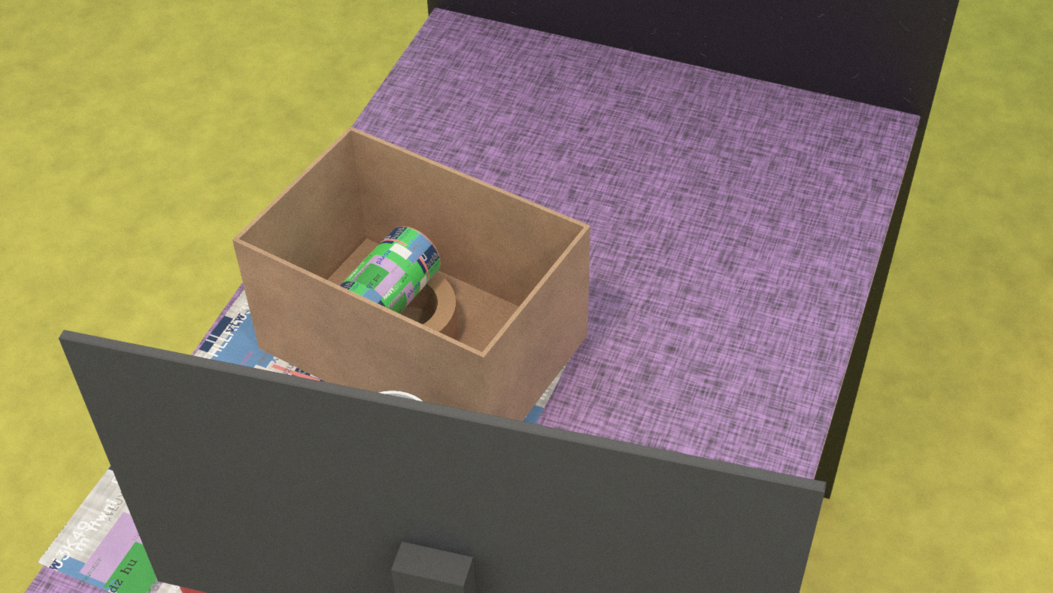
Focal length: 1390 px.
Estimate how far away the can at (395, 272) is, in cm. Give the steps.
Physical size ≈ 6.4 cm
Endpoints: (372, 250), (417, 293)
Size in the image = sqrt((417 - 372)^2 + (293 - 250)^2) = 62 px
Depth = focal length * physical size / size in the image = 1390 * 6.4 / 62 = 143.5 cm
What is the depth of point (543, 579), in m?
1.02
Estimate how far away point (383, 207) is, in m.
1.57
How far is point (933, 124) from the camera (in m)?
3.05
